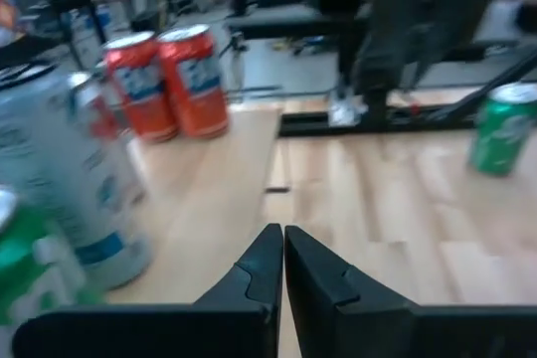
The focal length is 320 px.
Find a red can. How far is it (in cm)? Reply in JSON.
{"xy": [187, 54], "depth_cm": 33.8}
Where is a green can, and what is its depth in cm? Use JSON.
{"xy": [507, 118], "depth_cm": 43.2}
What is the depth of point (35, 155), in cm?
16.8
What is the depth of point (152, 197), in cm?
32.4
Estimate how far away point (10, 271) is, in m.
0.118
